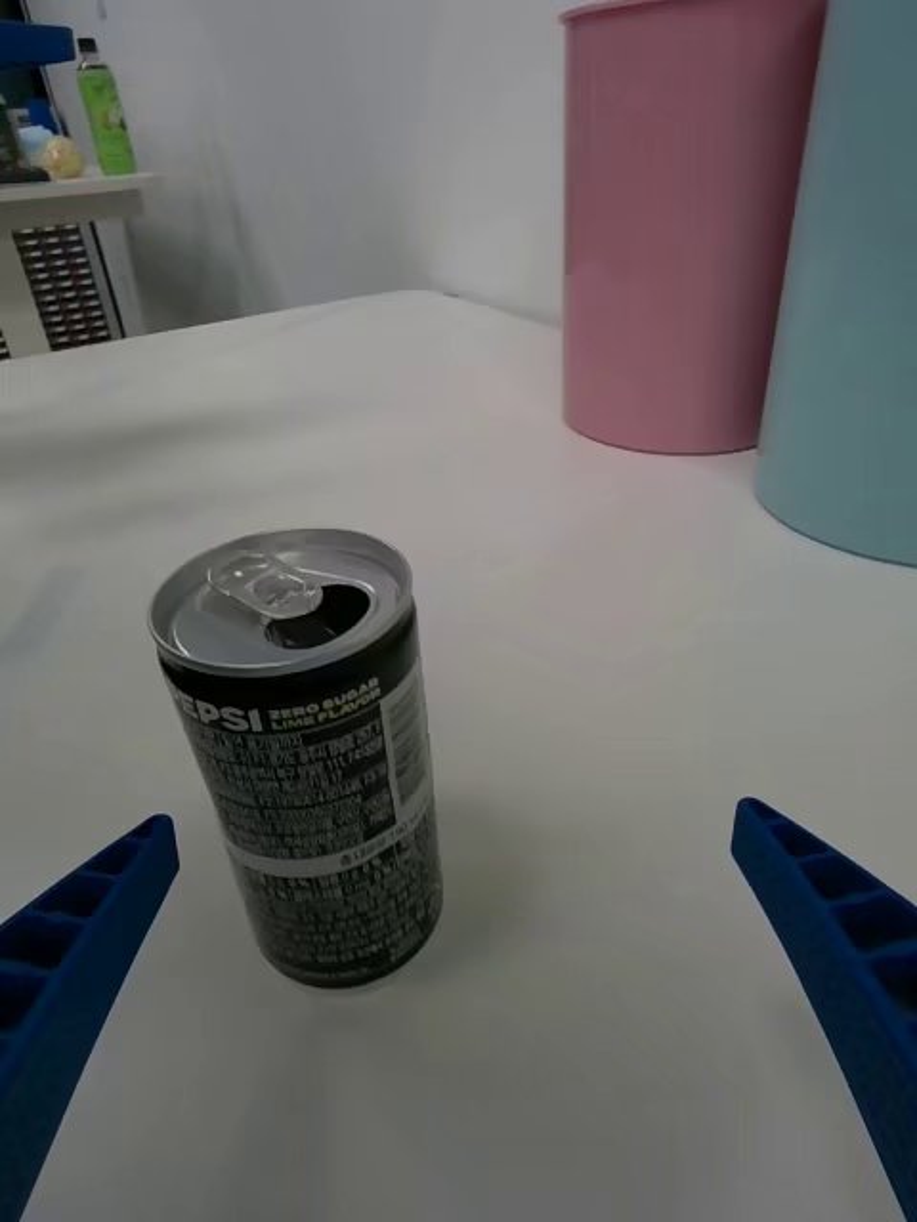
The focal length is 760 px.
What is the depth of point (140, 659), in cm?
31.0
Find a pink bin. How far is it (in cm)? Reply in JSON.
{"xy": [686, 155], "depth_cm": 36.7}
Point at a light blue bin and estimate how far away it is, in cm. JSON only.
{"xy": [839, 440], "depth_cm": 33.4}
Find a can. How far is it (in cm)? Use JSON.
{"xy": [300, 694], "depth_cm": 13.2}
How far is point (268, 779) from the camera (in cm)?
14.3
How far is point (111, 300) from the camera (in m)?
2.898
